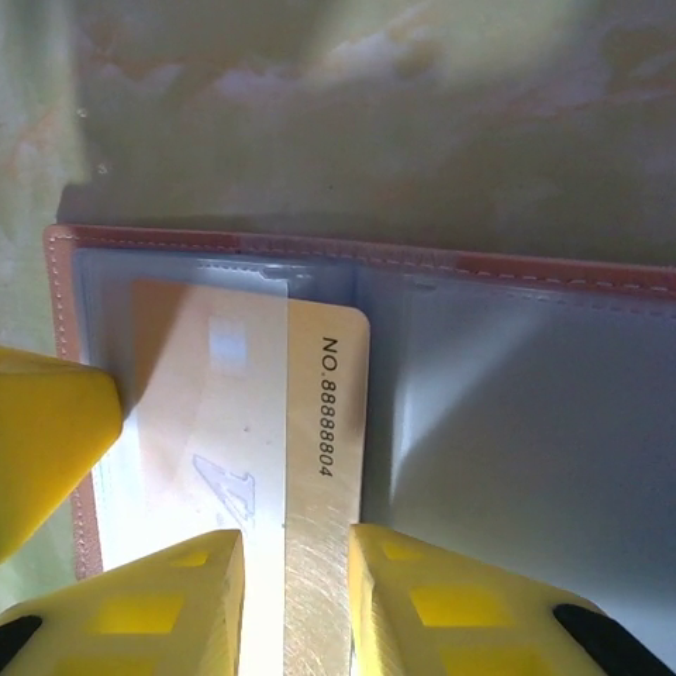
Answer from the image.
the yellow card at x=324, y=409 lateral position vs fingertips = Right by 0.5 centimetres
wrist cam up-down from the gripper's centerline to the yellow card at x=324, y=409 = Up by 2.0 centimetres
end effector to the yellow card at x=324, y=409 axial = 1.5 centimetres
